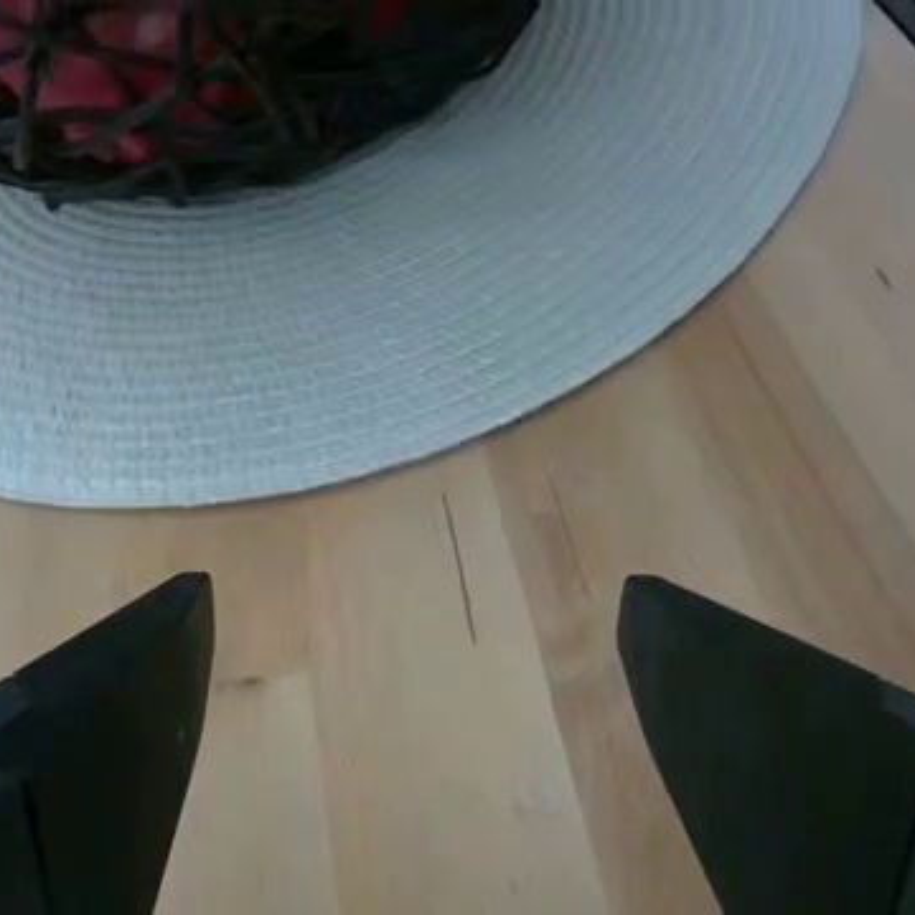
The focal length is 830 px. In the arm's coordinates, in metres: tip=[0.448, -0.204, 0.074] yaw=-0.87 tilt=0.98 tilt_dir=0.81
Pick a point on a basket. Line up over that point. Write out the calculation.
Basket: at (80, 100)
Going straight down, the gripper lands at: (450, 740)
Offset right in the picture ≈ -0.072 m
Offset up in the picture ≈ 0.132 m
Picture right, in the arm's axes = (cos(yaw), sin(yaw)) = (cos(-0.87), sin(-0.87)) = (0.645, -0.764)
Picture up, in the arm's axes = (-sin(yaw), cos(yaw)) = (0.764, 0.645)
Move = offset right × picture right + offset up × picture up = -0.072 × (0.645, -0.764) + 0.132 × (0.764, 0.645) = (0.054, 0.140) m
Target = tip + move = (0.448, -0.204) + (0.054, 0.140) = (0.502, -0.064) m
Length of the move = √(0.054² + 0.140²) = 0.150 m
Already lined up (within 0.02 m)? 0.150 ≥ 0.02, so no
